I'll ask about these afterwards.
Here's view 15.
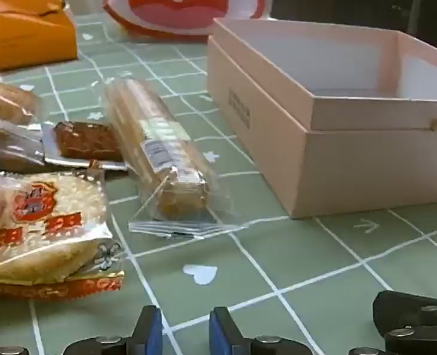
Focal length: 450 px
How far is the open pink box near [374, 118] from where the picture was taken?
about 219 mm

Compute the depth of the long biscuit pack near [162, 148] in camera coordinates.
about 226 mm

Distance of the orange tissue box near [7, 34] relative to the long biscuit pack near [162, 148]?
about 318 mm

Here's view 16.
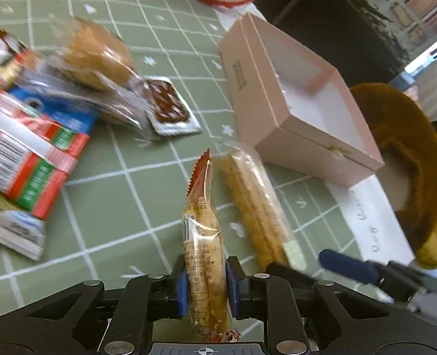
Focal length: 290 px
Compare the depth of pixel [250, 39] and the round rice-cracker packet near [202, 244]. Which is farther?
pixel [250, 39]

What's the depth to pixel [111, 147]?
about 212 mm

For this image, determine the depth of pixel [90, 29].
about 185 mm

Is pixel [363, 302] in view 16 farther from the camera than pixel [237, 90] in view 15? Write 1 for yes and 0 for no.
0

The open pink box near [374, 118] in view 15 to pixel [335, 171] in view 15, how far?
about 34 mm

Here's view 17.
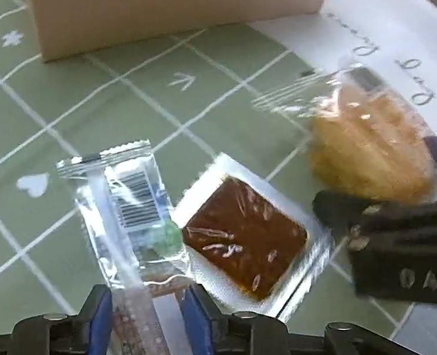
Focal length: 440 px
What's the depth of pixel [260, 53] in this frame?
about 265 mm

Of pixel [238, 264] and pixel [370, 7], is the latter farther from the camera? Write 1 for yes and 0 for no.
1

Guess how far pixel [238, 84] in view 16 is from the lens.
about 324 mm

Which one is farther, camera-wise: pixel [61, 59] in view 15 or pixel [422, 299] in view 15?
pixel [61, 59] in view 15

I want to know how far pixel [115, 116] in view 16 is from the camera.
about 203 mm

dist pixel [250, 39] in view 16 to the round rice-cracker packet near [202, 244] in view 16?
about 278 mm

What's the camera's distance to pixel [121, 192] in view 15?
about 251 mm

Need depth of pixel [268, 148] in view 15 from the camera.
about 262 mm

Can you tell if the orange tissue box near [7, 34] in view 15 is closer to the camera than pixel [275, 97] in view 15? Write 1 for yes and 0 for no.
0

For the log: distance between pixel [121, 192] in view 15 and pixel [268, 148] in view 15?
about 89 mm

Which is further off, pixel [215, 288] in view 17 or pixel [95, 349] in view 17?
pixel [215, 288] in view 17

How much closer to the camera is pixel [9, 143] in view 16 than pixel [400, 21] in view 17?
179 mm

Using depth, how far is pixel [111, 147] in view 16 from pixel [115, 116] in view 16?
about 24 mm

